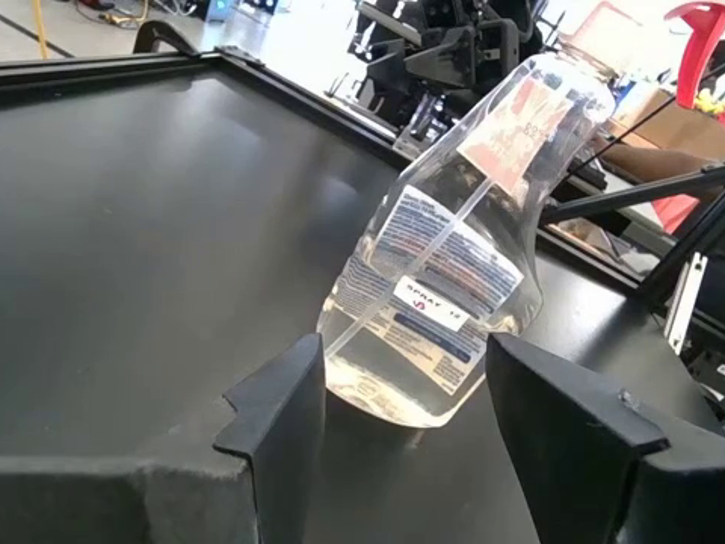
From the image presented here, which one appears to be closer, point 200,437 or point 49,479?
point 49,479

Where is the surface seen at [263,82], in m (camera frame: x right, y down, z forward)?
(-0.146, -0.280, 0.723)

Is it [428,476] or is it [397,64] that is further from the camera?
[397,64]

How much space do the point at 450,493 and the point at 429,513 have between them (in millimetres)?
22

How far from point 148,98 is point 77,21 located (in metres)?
3.228

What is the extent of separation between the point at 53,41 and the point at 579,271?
3.024 m

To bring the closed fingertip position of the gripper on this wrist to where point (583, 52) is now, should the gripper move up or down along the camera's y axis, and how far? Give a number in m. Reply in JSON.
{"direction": "up", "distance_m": 0.115}

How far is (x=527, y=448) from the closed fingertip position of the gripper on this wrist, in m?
0.033

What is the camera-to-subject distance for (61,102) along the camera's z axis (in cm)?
42.1

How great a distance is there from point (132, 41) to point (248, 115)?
3184mm

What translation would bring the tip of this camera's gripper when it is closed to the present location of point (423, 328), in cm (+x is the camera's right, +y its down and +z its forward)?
(2.2, 0.9, 14.4)

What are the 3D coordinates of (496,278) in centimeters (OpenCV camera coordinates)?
(6.9, 0.4, 25.3)

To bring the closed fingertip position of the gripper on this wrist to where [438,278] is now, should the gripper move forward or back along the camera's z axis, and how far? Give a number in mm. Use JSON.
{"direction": "forward", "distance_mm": 140}

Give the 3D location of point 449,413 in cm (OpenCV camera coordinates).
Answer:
(5.2, 8.4, 29.0)

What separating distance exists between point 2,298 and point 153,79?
0.424 m

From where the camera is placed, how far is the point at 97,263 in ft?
0.952

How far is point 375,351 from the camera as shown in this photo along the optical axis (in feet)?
0.882

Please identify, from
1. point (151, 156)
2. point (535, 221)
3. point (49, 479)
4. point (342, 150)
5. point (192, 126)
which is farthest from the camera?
point (342, 150)

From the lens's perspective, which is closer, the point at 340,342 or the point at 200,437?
the point at 200,437

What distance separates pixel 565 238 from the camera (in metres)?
0.776

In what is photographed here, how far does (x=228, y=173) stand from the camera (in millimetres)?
455

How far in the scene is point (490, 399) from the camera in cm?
36.1

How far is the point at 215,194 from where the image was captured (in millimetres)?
415

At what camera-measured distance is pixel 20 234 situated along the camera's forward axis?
28.1cm

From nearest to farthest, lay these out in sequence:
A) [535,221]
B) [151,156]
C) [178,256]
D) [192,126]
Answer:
[535,221] < [178,256] < [151,156] < [192,126]

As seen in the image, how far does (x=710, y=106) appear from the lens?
8.014 ft

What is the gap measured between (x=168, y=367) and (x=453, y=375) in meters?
0.153
